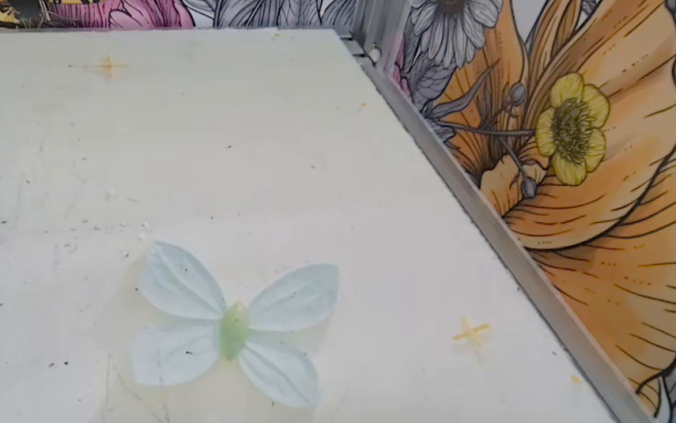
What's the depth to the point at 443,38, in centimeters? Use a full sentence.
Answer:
The estimated depth of the point at 443,38 from the camera is 48.4 cm.
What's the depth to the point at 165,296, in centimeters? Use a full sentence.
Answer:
Measured from the camera, the point at 165,296 is 25.4 cm away.
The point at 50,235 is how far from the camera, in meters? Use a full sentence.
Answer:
The point at 50,235 has a depth from the camera of 0.265 m.
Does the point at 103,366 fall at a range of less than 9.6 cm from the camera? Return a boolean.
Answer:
false
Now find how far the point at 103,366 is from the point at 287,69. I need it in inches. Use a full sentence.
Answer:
The distance separating the point at 287,69 and the point at 103,366 is roughly 10.9 in.
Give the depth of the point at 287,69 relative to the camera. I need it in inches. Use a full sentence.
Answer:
Looking through the camera, the point at 287,69 is about 17.0 in away.
